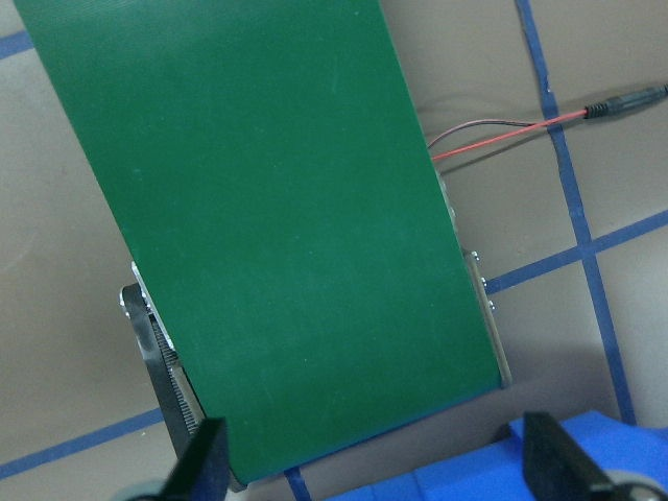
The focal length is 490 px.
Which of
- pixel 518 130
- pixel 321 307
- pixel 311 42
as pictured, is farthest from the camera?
pixel 518 130

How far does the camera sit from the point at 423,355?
0.249 meters

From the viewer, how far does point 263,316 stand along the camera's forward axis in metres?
0.238

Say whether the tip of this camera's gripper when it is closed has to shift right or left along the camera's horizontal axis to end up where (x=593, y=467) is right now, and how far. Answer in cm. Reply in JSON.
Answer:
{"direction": "right", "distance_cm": 4.8}

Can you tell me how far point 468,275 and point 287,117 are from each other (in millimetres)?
116

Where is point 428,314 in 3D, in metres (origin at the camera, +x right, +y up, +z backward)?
(0.046, -0.032, -0.244)

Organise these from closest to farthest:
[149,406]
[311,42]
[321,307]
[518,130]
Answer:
[311,42]
[321,307]
[518,130]
[149,406]

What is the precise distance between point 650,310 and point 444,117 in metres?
0.197

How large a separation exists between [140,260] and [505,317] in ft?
0.759

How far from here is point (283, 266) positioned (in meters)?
0.234

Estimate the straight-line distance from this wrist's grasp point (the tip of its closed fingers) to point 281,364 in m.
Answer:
0.092

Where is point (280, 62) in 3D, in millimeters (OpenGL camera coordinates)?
(-25, 84, -216)

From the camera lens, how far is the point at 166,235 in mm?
226

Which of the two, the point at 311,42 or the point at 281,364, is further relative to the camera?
the point at 281,364

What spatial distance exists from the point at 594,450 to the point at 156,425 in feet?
0.925

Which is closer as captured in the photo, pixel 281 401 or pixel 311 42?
pixel 311 42

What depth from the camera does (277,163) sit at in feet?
0.737

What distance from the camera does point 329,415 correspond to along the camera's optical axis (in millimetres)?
251

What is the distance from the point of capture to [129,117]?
21.5 cm

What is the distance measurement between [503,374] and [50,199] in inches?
10.92

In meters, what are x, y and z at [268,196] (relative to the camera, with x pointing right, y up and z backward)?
(-0.032, 0.025, -0.227)

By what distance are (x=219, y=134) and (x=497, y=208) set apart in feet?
0.600

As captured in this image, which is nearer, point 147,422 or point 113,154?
point 113,154

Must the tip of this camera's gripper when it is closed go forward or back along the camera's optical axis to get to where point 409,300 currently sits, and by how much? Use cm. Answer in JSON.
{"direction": "forward", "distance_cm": 8.2}

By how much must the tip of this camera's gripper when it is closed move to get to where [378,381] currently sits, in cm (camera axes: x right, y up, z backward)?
(1.0, -1.0, -8.9)

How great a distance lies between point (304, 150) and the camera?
22.4 cm

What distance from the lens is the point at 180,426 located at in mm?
253
